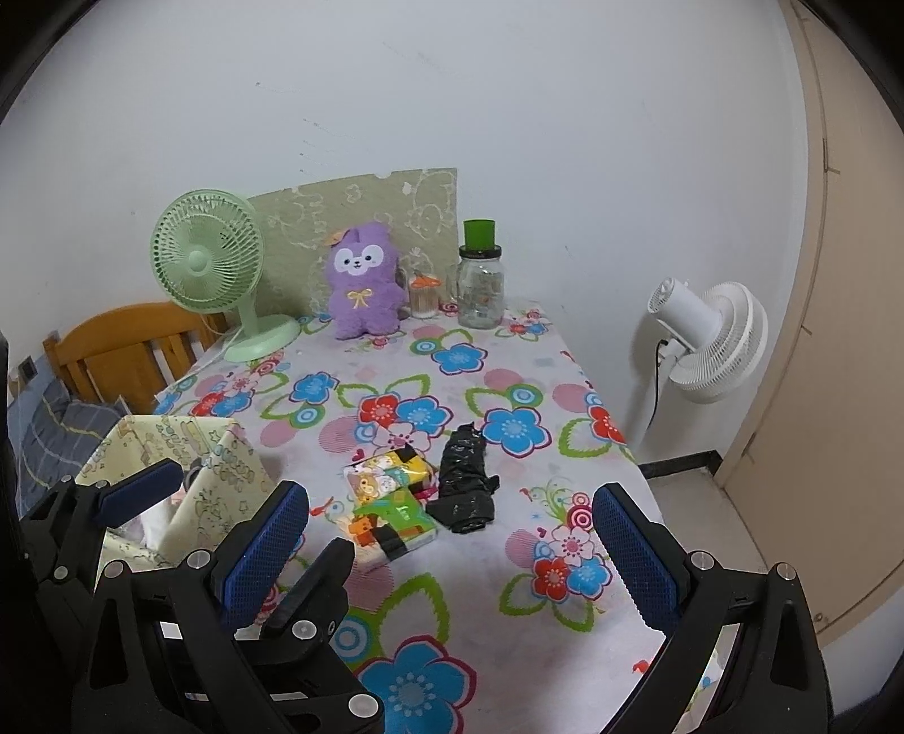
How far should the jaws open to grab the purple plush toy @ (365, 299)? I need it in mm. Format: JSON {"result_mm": 115}
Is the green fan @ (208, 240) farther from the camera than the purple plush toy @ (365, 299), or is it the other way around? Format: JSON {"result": "purple plush toy"}
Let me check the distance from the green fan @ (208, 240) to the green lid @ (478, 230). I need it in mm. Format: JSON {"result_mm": 427}
